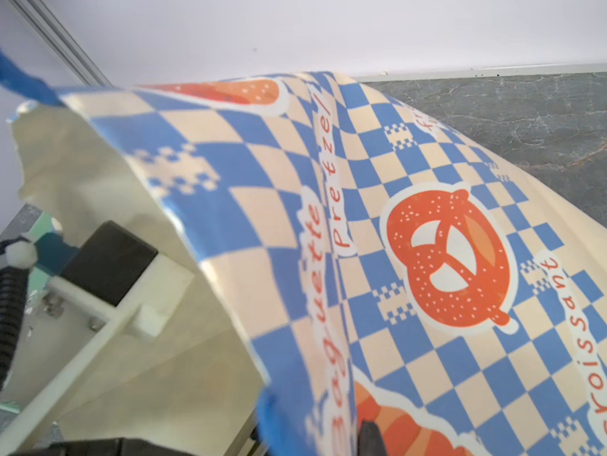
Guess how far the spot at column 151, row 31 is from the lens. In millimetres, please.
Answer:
711
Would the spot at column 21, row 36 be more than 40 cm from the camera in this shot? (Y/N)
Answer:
Y
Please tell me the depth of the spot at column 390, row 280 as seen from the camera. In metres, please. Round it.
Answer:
0.17
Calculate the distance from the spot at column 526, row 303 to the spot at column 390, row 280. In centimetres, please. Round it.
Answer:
7
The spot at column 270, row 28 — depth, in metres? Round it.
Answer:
0.61
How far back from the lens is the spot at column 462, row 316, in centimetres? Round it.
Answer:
16
